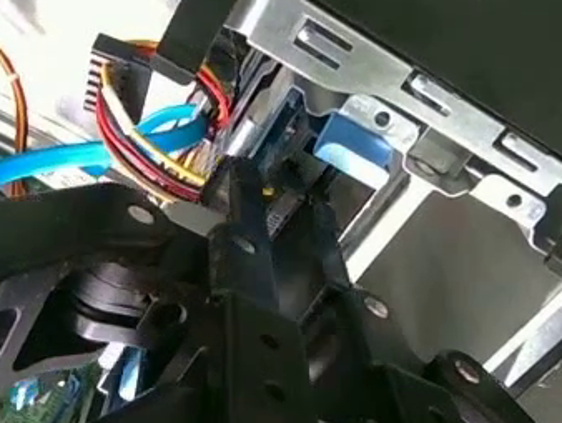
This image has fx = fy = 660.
Operator: Find the depth of the spot at pixel (x=24, y=159).
[1] 7.8 inches
[2] 16.6 inches
Robot: 1
Operator: At what distance from the camera does the spot at pixel (x=384, y=52) appear?
[1] 4.9 inches
[2] 8.9 inches
[3] 28.4 inches
[4] 15.9 inches
Robot: 1
Operator: I need to know which is nearer the camera, the spot at pixel (x=205, y=7) or the spot at pixel (x=132, y=35).
[1] the spot at pixel (x=205, y=7)
[2] the spot at pixel (x=132, y=35)
Robot: 1
Operator: At what distance from the camera does the spot at pixel (x=384, y=142) appear?
[1] 5.8 inches
[2] 4.0 inches
Robot: 1
Operator: the spot at pixel (x=75, y=307) further from lens than the spot at pixel (x=250, y=164)
[1] No
[2] Yes
Robot: 1
Operator: Estimate how far the spot at pixel (x=75, y=307) lies from the spot at pixel (x=384, y=142) in the physical scene.
[1] 1.4 inches
[2] 3.0 inches
Robot: 2
Operator: Distance of the spot at pixel (x=250, y=164) relative to the spot at pixel (x=205, y=7)?
[1] 2.3 inches
[2] 1.6 inches
[3] 1.1 inches
[4] 0.8 inches
Robot: 2
Operator: What's the 3D distance the spot at pixel (x=132, y=35) to the spot at pixel (x=24, y=159)?
[1] 7.1 inches
[2] 2.9 inches
[3] 4.5 inches
[4] 1.8 inches
Robot: 3
